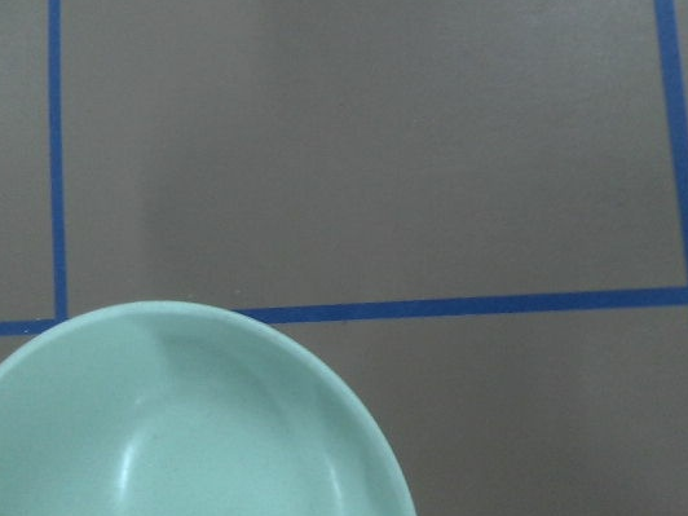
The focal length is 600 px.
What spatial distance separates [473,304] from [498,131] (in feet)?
0.33

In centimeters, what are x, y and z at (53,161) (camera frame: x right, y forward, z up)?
(-20.0, 41.5, 6.7)

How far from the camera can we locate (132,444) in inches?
7.75

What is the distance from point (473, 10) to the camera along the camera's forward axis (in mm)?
342

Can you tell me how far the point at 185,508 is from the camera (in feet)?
0.62

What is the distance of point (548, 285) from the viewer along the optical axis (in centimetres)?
32.6

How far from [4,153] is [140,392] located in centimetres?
31.5

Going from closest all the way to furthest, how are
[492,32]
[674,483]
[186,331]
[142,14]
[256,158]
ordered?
[186,331] → [674,483] → [492,32] → [256,158] → [142,14]

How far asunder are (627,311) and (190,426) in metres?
0.23

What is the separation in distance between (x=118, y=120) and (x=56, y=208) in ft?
0.24

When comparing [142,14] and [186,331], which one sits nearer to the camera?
[186,331]

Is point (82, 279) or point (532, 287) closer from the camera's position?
point (532, 287)

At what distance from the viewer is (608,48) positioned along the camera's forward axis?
0.32 metres

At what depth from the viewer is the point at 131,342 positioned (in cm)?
18.1

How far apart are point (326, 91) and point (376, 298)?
0.13 metres

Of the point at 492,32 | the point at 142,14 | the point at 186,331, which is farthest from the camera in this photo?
the point at 142,14

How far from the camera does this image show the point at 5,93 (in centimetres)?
42.8

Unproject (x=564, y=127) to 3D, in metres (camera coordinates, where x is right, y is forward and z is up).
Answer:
(0.123, 0.326, 0.073)

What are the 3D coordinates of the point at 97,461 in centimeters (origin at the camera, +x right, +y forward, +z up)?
(-7.8, 19.4, -6.5)

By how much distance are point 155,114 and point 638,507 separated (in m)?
0.37

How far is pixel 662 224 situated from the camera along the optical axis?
1.020 ft

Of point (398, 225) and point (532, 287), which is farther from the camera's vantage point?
point (398, 225)

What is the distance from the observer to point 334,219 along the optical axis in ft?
1.18
